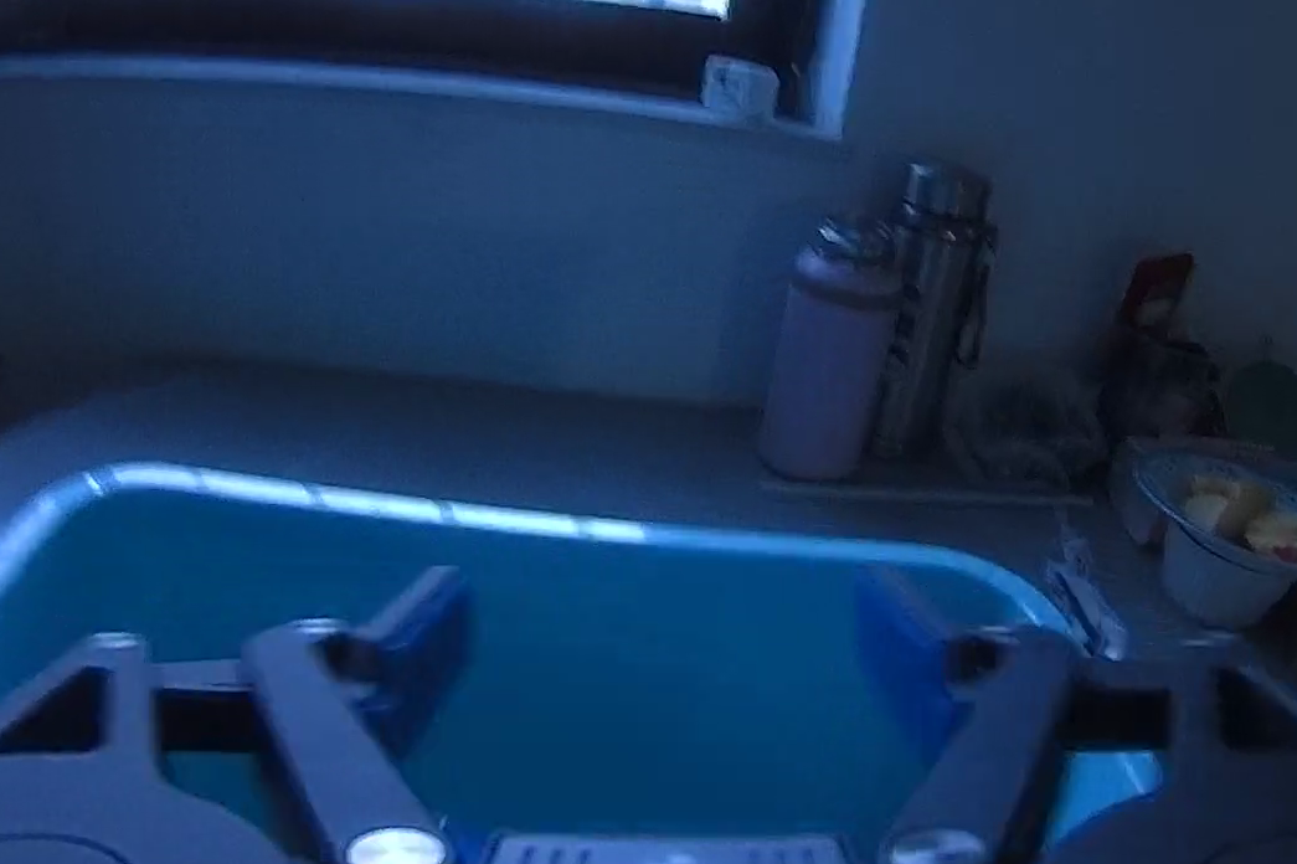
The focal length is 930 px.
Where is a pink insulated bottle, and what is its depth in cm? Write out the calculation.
Location: (847, 284)
Edges: (807, 478), (860, 216)
Apparent span = sqrt((860 - 807)^2 + (478 - 216)^2) = 267 px
True span: about 17.9 cm
Depth = focal length * true span / apparent span = 930 * 17.9 / 267 = 62.3 cm
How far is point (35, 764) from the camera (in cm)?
5.7
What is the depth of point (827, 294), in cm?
58.9
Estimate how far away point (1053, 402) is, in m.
0.704
